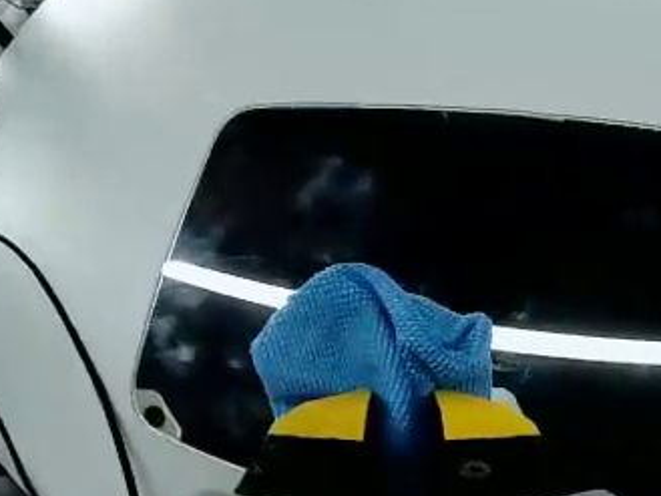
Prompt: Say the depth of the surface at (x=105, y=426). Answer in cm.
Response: Approx. 16.6 cm.

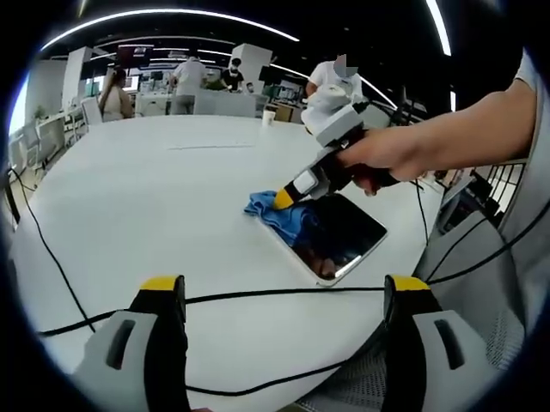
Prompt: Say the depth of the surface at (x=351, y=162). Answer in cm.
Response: Approx. 20.7 cm.

